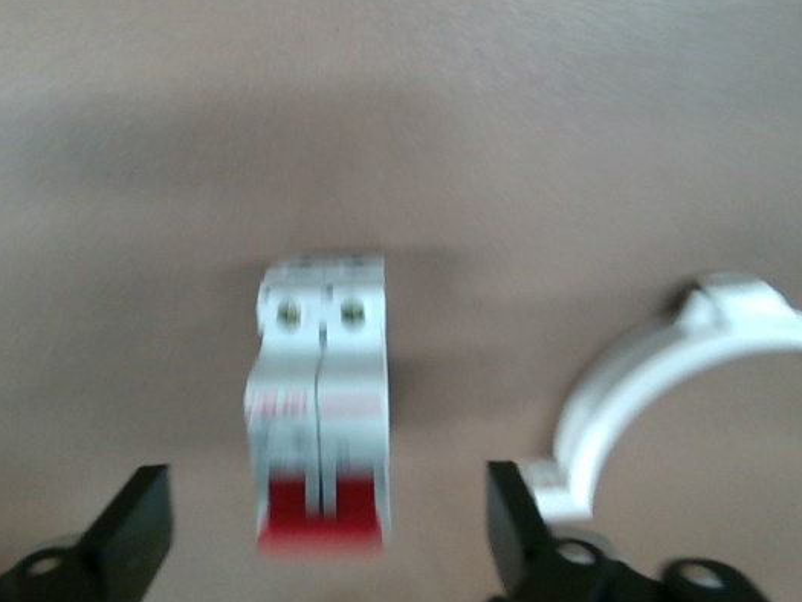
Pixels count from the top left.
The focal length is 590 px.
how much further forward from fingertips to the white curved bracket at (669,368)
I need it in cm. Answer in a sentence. Along where the gripper points, the separation between its tips and the white curved bracket at (669,368) is 3.1 centimetres.
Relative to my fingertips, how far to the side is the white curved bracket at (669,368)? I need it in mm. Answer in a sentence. The arm's lateral step to align the jaws with the white curved bracket at (669,368) is 110 millimetres to the right.
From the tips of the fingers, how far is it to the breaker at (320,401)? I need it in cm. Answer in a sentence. The gap between the jaw tips and the breaker at (320,401) is about 3.1 centimetres.
